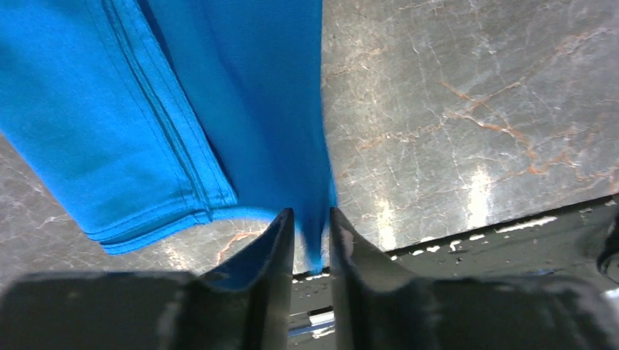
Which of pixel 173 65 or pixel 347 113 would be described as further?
pixel 347 113

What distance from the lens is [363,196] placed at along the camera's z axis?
20.4 cm

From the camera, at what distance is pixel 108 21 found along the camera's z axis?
0.131 m

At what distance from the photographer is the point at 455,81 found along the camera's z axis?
170mm

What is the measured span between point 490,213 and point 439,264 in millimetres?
55

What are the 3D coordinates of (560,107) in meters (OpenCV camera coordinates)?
(0.147, -0.041, 0.187)

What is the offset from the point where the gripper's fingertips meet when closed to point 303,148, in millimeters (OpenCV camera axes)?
(-4, -33, 16)

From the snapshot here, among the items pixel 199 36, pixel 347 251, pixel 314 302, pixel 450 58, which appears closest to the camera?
pixel 347 251

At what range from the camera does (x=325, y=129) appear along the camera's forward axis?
176 millimetres

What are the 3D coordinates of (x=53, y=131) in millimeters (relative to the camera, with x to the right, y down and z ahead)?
(-125, -21, 149)

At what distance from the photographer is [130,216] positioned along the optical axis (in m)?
0.180

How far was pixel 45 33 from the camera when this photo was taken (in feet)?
0.430

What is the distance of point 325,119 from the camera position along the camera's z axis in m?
0.173

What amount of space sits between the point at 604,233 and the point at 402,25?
0.247m

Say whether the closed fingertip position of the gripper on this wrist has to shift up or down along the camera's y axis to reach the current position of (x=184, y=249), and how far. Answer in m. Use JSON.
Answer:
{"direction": "down", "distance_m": 0.031}

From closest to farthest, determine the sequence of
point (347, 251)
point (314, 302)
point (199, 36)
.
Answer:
point (347, 251) < point (199, 36) < point (314, 302)

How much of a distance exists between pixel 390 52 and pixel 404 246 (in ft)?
0.458

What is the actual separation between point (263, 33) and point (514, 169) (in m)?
0.179

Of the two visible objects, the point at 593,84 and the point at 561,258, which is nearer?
the point at 593,84

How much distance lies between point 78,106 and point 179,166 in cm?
5.3

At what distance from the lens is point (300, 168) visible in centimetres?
16.9

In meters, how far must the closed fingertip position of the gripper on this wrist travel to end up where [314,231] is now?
0.023

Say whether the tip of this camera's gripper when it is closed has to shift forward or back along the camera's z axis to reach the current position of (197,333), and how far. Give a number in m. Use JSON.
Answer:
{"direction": "back", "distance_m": 0.095}

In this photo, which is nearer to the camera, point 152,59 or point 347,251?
point 347,251

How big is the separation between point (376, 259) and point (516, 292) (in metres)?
0.058

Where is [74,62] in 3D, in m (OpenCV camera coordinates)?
(-0.105, -0.050, 0.137)

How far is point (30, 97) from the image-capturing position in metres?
0.141
